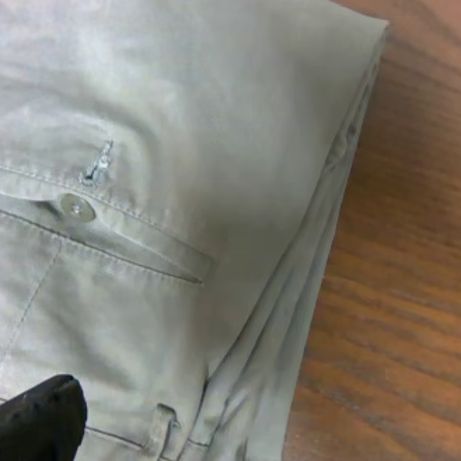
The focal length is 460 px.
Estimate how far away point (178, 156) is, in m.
0.203
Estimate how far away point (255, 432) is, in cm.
20.3
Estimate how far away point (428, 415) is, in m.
0.214
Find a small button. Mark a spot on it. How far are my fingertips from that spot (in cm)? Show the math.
Where the fingertips would meet: pixel (294, 399), depth ≈ 9.5 cm
Small button: pixel (76, 208), depth ≈ 19.3 cm
Forward = object depth − fingertip depth = 19.3 − 9.5 = 9.8 cm
Right of the fingertips ≈ -9.4 cm
Down from the fingertips ≈ -4.6 cm
Total distance = √(forward² + right² + down²) = √(9.8² + (-9.4)² + (-4.6)²) = 14.3 cm
